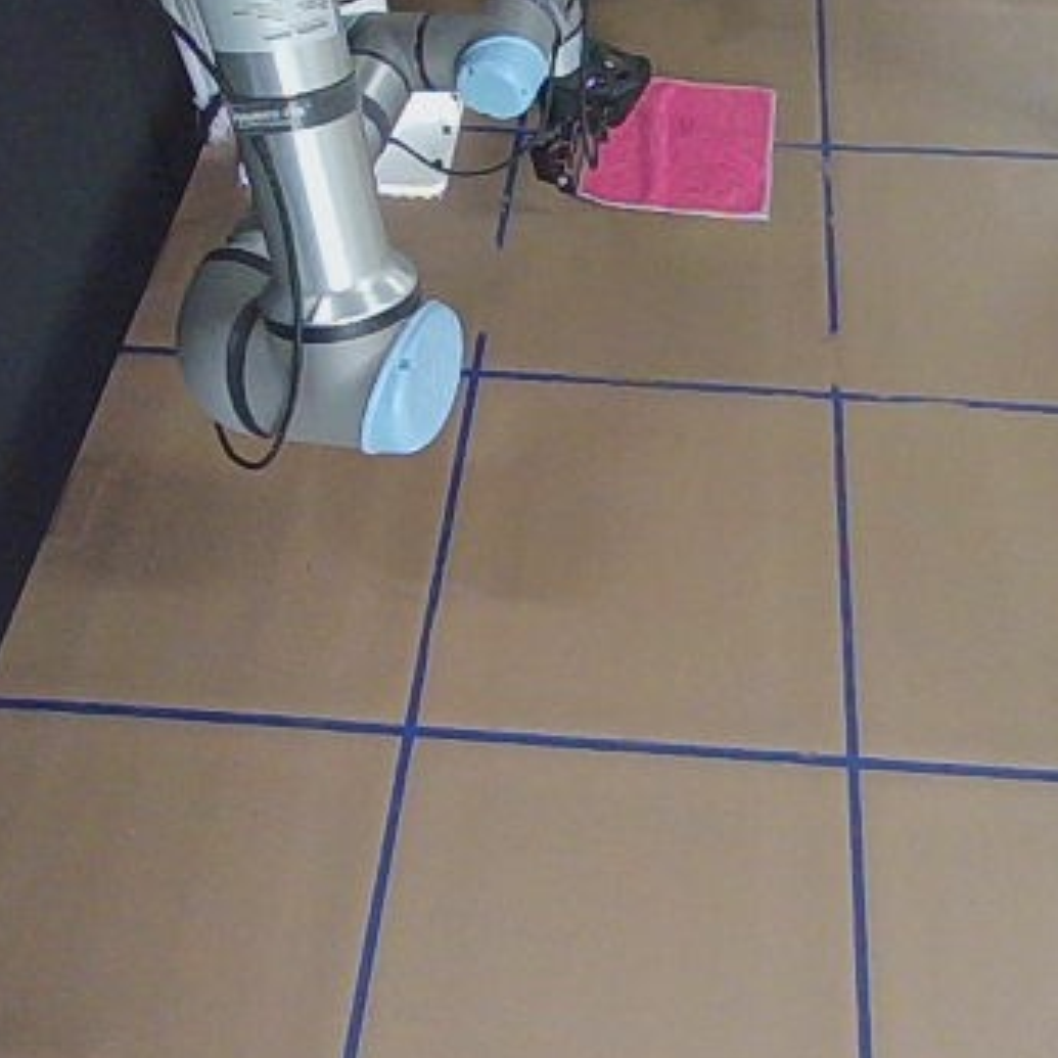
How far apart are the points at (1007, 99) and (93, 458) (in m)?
1.218
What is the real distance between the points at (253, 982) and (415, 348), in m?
0.533
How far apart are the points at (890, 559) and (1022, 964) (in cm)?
37.1
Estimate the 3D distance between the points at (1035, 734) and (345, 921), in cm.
62.2
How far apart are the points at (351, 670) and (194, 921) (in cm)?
24.0
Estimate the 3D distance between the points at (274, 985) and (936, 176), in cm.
115.2
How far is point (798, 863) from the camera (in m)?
0.957
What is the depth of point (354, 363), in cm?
80.5
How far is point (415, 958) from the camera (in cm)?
91.9
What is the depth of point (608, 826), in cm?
97.6
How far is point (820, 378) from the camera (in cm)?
125.5
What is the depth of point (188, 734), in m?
1.022
